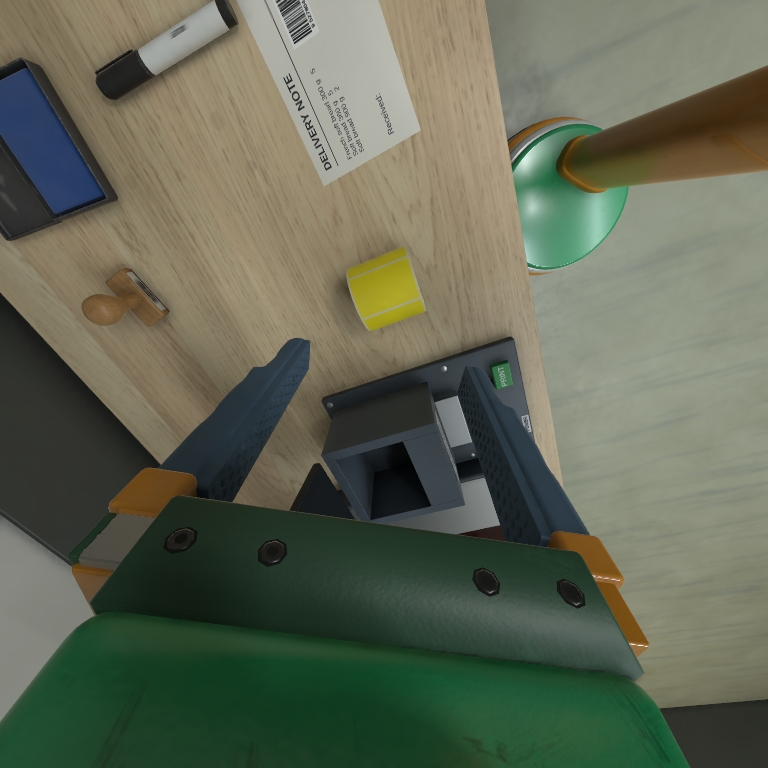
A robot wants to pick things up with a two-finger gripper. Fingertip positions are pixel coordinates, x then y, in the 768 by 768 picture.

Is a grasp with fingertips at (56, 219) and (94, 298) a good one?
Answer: No

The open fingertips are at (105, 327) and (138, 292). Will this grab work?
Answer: Yes

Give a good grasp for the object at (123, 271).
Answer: [[83, 283], [140, 332]]

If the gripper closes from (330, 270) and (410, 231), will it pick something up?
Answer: No

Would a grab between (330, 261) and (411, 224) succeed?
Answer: No

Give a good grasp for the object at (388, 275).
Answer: [[349, 303], [426, 274]]

